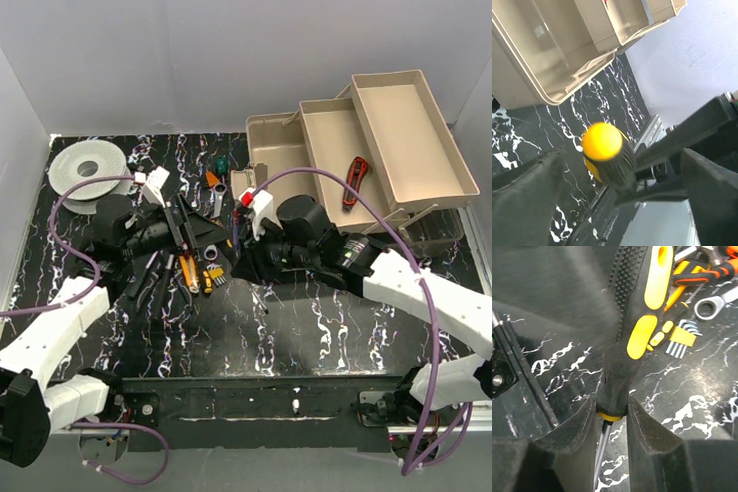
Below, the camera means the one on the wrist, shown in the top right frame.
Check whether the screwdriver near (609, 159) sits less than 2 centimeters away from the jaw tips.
no

